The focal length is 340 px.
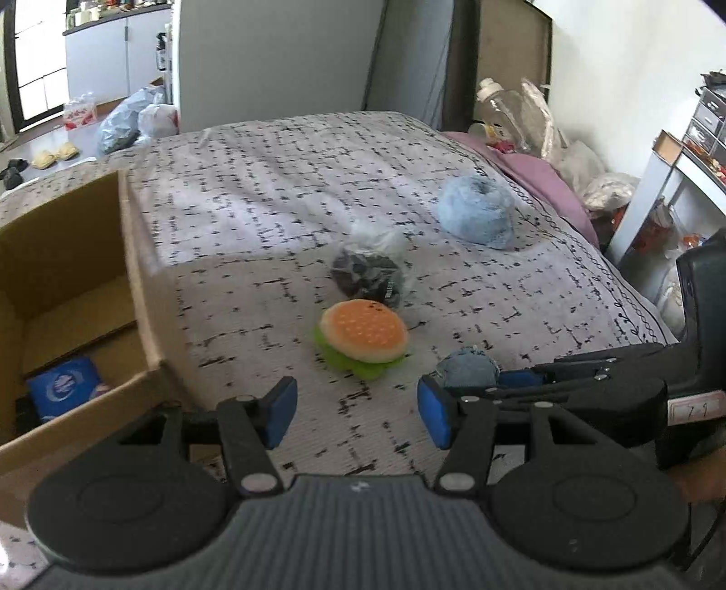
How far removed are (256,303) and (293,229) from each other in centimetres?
10.7

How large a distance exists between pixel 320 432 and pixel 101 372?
6.58 inches

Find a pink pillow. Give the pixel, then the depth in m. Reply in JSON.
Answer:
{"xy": [540, 182], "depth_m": 0.554}

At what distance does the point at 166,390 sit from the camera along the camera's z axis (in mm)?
104

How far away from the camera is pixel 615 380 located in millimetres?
131

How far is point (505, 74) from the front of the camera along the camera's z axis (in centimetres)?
69.1

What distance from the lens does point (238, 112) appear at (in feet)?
4.243

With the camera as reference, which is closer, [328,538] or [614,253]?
[328,538]

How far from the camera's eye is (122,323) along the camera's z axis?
21.9cm

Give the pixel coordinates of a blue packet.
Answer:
(64, 393)

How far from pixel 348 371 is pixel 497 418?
0.507 feet

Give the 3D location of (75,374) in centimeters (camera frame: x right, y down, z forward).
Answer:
(-17.5, 4.4, 15.1)

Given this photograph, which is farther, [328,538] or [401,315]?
[401,315]

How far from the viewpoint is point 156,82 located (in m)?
1.328

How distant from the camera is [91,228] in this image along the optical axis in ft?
0.677

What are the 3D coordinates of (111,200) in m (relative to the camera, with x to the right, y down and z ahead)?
(-0.196, -0.082, 0.206)

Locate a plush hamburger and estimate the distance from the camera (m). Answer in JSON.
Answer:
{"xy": [363, 334], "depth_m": 0.220}

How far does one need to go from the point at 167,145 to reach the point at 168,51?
1232 mm

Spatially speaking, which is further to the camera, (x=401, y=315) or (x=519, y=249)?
(x=519, y=249)

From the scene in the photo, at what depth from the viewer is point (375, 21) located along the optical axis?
47.56 inches

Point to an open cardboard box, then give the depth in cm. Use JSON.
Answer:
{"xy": [136, 282], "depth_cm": 12.3}
